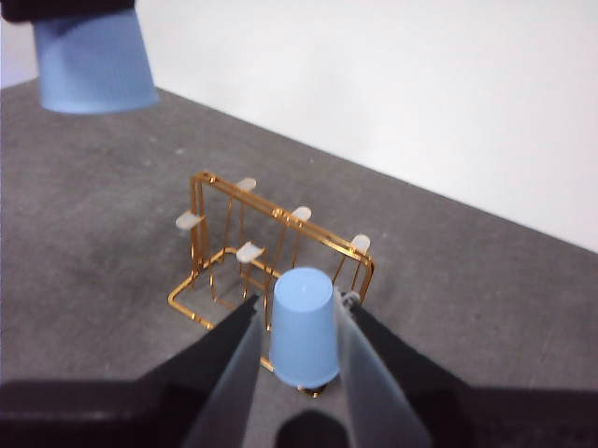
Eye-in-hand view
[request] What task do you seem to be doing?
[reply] Placing or removing a cup
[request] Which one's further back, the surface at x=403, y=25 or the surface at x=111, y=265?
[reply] The surface at x=403, y=25
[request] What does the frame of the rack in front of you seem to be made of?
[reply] Copper-coloured metal wire
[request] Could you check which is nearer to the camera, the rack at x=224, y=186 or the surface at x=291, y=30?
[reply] The rack at x=224, y=186
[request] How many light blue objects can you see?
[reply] Two
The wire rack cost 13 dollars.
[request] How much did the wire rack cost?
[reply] 13 dollars
